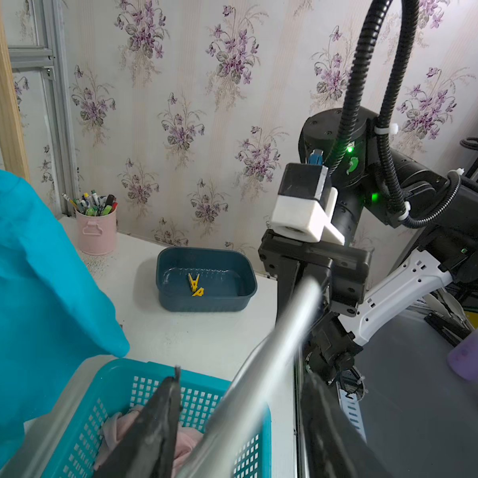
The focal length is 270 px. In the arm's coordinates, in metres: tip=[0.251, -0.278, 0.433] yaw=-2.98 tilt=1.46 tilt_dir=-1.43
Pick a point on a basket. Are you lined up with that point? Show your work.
Basket: at (126, 382)
Spot straight below the gripper: below the picture
Error right in the picture ≈ -0.111 m
Error up in the picture ≈ 0.175 m
Picture right, in the arm's axes = (cos(yaw), sin(yaw)) = (cos(-2.98), sin(-2.98)) = (-0.987, -0.161)
Picture up, in the arm's axes = (-sin(yaw), cos(yaw)) = (0.161, -0.987)
Move = error right · picture right + error up · picture up = -0.111 · (-0.987, -0.161) + 0.175 · (0.161, -0.987) = (0.138, -0.155) m
Target = tip + move = (0.251, -0.278) + (0.138, -0.155) = (0.389, -0.433) m
Length of the move = √(0.138² + (-0.155)²) = 0.208 m
Lined up (within 0.02 m)? 0.208 ≥ 0.02, so no
